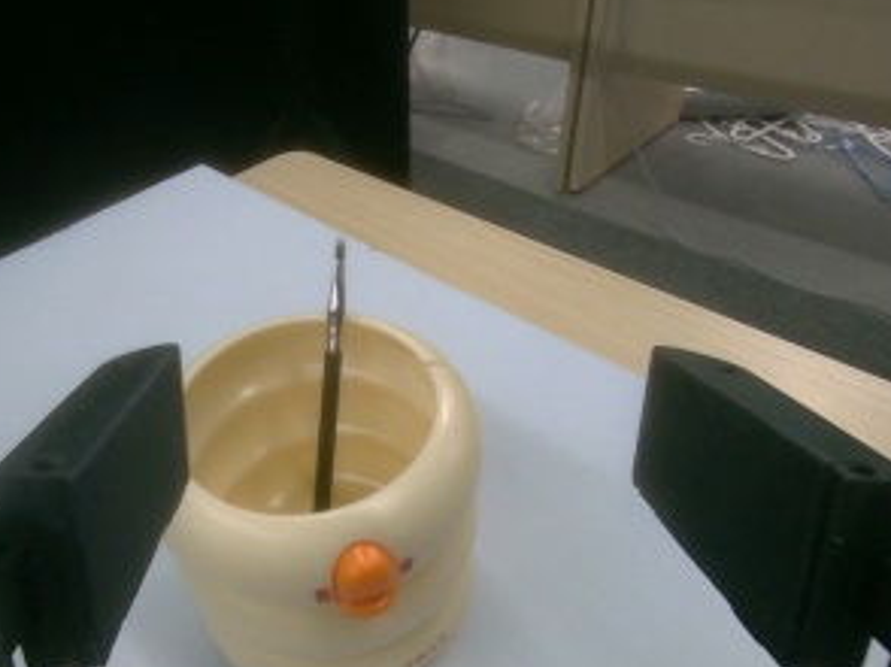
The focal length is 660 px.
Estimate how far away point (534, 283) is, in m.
0.430
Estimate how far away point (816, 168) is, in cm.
177.8
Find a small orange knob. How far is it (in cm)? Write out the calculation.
Location: (368, 574)
Endpoints: (334, 580), (398, 580)
Apparent span = 398 - 334 = 64 px
Actual span: about 1.6 cm
Depth = focal length * actual span / apparent span = 660 * 1.6 / 64 = 16.5 cm
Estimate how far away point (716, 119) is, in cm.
203.1
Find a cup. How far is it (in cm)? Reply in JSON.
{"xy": [331, 589], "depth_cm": 16.7}
